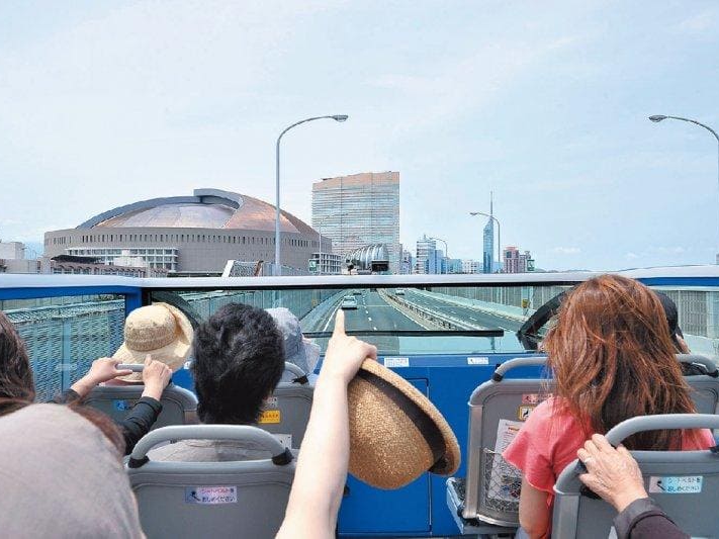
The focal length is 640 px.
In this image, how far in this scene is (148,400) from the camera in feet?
6.97

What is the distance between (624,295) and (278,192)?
92.9ft

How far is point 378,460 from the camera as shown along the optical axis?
105 cm

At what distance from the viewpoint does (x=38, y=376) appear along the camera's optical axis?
121 inches

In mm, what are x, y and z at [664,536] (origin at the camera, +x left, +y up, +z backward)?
(-652, -571, -1374)

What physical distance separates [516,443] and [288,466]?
0.79 meters

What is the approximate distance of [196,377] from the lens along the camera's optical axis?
6.31ft

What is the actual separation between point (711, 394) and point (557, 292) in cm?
192

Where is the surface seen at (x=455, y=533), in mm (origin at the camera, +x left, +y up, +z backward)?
(-549, -1510, -3647)

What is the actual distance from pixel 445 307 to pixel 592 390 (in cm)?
328

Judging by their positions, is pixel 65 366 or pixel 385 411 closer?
pixel 385 411

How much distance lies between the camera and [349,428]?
104 centimetres

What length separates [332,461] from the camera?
37.8 inches

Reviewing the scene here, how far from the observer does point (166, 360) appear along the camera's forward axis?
3.08 metres

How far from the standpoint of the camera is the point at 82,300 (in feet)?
12.4

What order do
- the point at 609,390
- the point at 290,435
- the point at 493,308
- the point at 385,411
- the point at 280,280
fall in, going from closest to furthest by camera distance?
1. the point at 385,411
2. the point at 609,390
3. the point at 290,435
4. the point at 280,280
5. the point at 493,308

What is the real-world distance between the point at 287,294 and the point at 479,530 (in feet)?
7.55

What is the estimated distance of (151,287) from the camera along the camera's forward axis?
4.42 m

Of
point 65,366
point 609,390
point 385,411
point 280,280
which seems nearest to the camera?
point 385,411

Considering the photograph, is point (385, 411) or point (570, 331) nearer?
point (385, 411)

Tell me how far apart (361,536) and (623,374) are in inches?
92.0

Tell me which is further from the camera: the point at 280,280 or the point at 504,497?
the point at 280,280

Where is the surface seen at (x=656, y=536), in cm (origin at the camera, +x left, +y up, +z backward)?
(-64, -57, -138)
